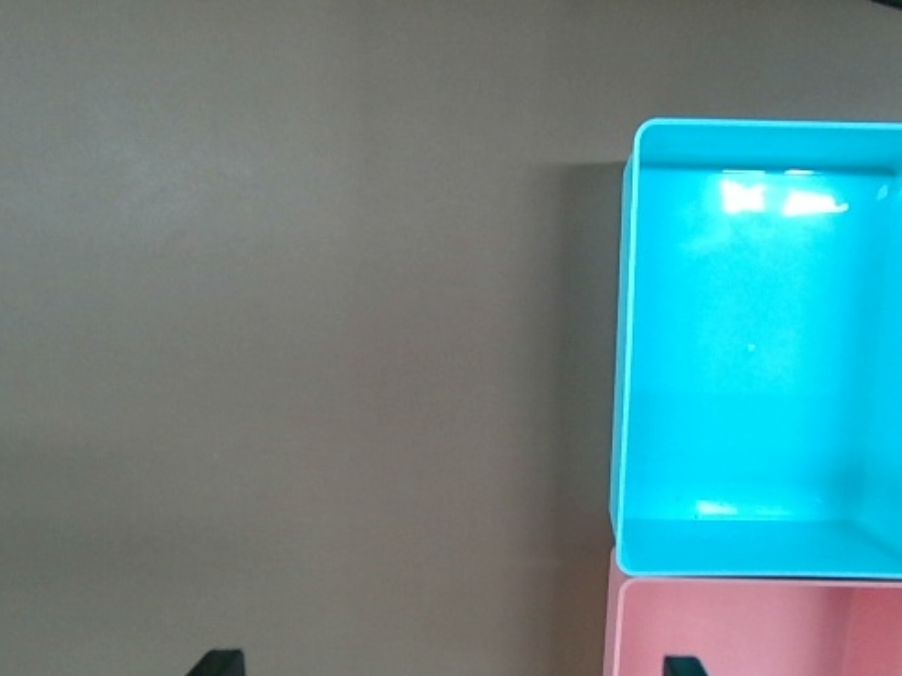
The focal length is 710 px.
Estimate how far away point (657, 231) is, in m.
0.57
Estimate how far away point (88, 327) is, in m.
0.59
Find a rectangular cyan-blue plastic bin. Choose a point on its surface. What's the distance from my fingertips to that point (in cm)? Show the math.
Where the fingertips would meet: pixel (460, 671), depth ≈ 16.4 cm
Rectangular cyan-blue plastic bin: pixel (798, 255), depth ≈ 57.8 cm
Ahead = object depth − fingertip depth = 57.8 − 16.4 = 41.4 cm
Right of the fingertips ≈ 24.9 cm
Down from the fingertips ≈ -18.9 cm
Distance = √(ahead² + right² + down²) = √(41.4² + 24.9² + (-18.9)²) = 51.9 cm
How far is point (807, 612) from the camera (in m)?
0.63
